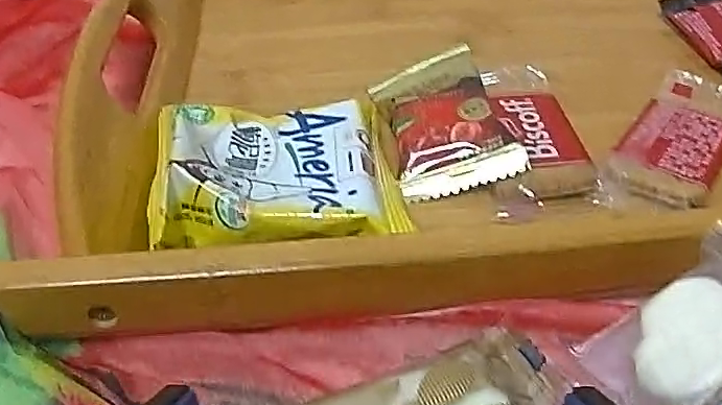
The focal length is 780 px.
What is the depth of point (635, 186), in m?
0.24
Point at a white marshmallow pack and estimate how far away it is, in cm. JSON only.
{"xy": [699, 336], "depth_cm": 18.1}
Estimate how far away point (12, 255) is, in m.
0.22
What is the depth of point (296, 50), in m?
0.32
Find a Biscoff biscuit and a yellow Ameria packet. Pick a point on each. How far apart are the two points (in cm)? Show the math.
Biscoff biscuit: at (543, 144), depth ≈ 25.1 cm
Yellow Ameria packet: at (272, 175), depth ≈ 22.8 cm
Gap across the image ≈ 8.6 cm
Depth gap = 25.1 - 22.8 = 2.3 cm
Distance = √(gap across the image² + depth gap²) = √(8.6² + 2.3²) = 8.9 cm
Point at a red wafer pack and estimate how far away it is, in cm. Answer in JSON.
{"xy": [676, 141], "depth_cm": 25.8}
